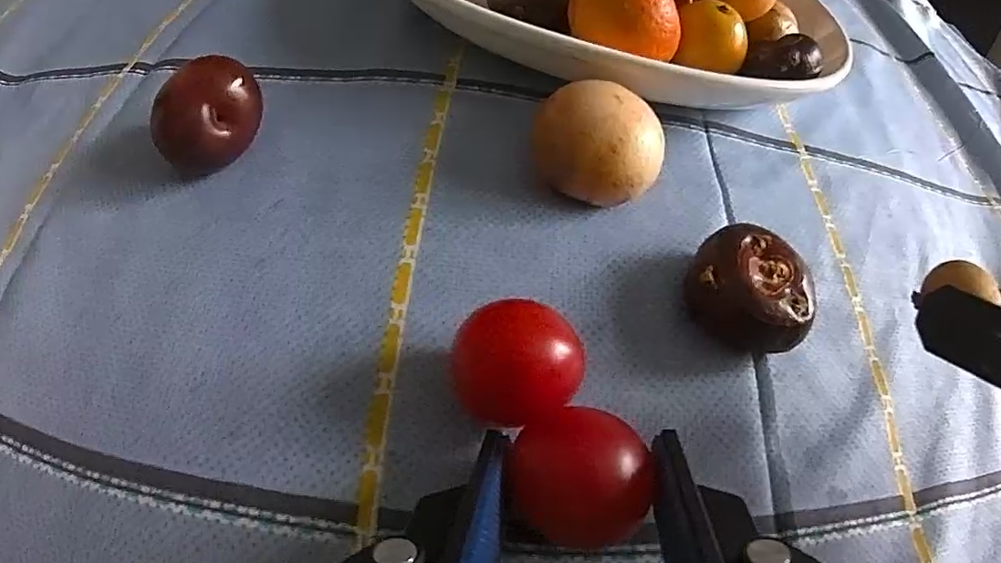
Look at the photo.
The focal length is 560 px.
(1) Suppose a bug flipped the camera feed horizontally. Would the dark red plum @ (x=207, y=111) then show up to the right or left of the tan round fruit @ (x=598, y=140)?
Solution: right
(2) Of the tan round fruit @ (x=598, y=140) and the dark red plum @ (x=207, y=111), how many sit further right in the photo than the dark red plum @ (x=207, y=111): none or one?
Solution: one
